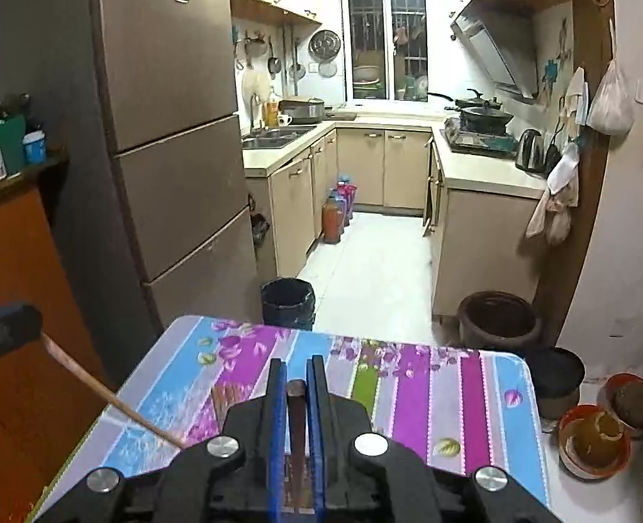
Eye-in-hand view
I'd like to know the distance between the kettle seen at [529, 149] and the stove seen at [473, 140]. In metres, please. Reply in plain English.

A straight line from the kettle seen at [529, 149] to the stove seen at [473, 140] would be 0.36 metres long.

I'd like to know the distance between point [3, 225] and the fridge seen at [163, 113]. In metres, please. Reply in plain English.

A straight line from point [3, 225] to the fridge seen at [163, 113] would be 0.50 metres long.

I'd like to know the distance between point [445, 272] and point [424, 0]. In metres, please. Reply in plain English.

A straight line from point [445, 272] to point [424, 0] would be 2.59 metres long.

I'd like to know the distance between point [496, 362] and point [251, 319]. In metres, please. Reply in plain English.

A straight line from point [496, 362] to point [251, 319] would be 1.07 metres long.

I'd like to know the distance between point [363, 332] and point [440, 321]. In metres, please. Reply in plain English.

A straight line from point [363, 332] to point [440, 321] would be 0.43 metres long.

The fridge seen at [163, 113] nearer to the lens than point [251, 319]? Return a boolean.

true

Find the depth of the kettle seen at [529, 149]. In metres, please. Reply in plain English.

The kettle seen at [529, 149] has a depth from the camera of 1.67 metres.

